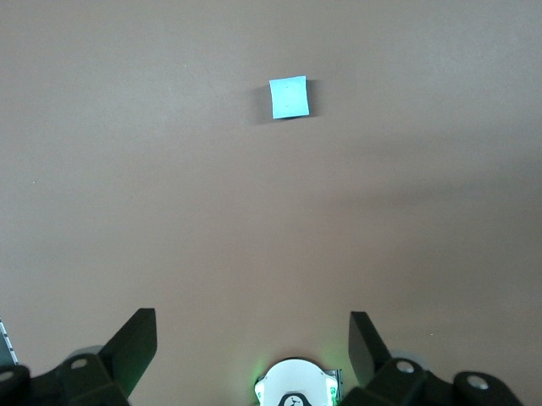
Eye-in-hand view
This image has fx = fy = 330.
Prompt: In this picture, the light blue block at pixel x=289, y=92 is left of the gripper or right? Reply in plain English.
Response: Compared with the jaws, the light blue block at pixel x=289, y=92 is off to the right.

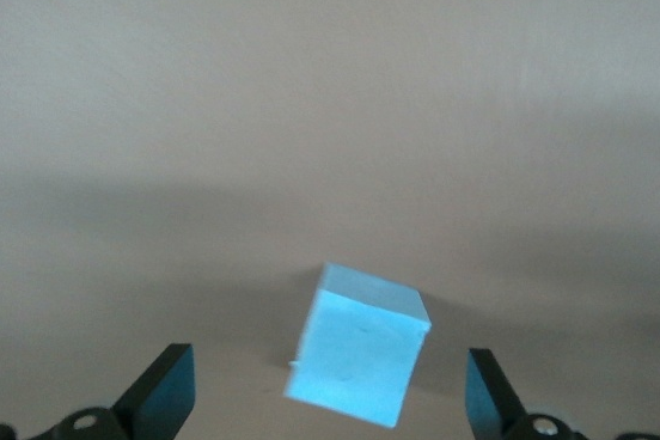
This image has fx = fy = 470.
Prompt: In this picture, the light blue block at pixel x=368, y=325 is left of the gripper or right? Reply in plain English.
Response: Compared with the jaws, the light blue block at pixel x=368, y=325 is off to the right.

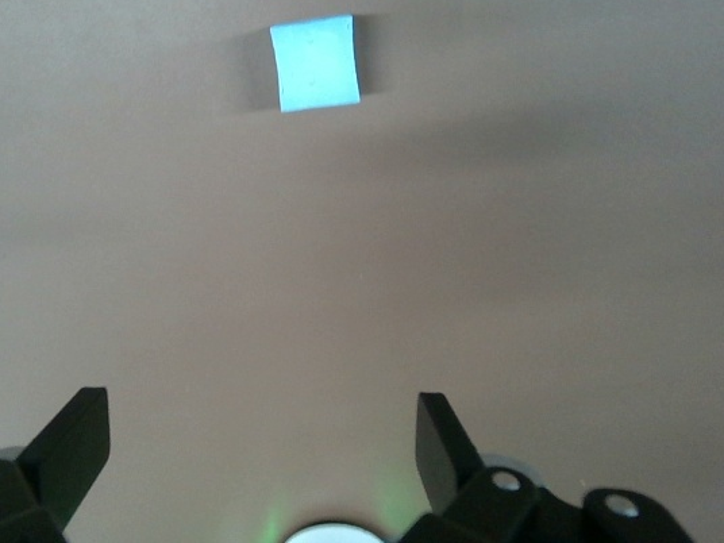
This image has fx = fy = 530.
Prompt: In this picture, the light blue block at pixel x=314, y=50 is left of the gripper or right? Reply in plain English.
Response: Compared with the jaws, the light blue block at pixel x=314, y=50 is off to the right.

